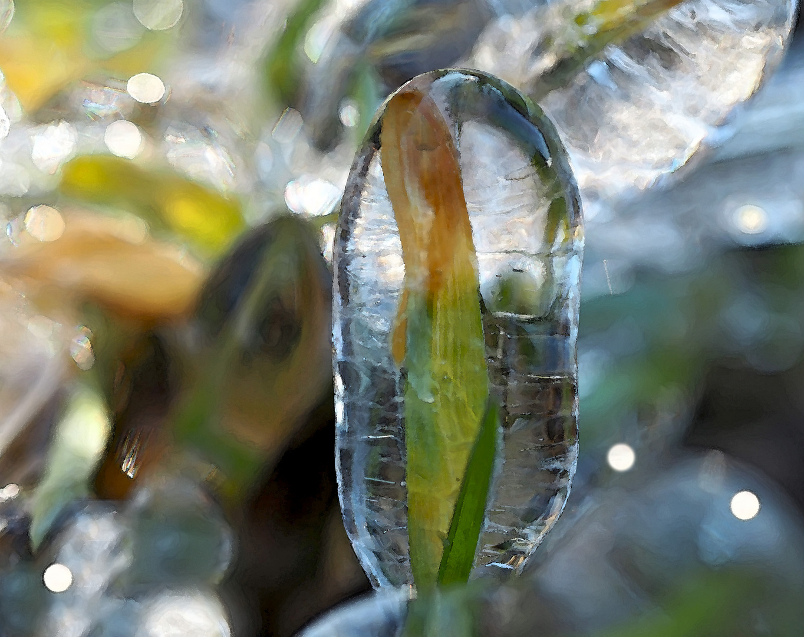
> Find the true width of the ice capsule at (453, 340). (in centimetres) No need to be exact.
1 cm
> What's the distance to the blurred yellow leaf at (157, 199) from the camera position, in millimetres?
57 mm
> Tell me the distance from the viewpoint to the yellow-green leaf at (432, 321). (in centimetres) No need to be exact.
4 cm
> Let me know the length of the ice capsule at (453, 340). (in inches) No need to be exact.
1 in
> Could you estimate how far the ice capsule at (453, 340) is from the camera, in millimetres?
42 mm
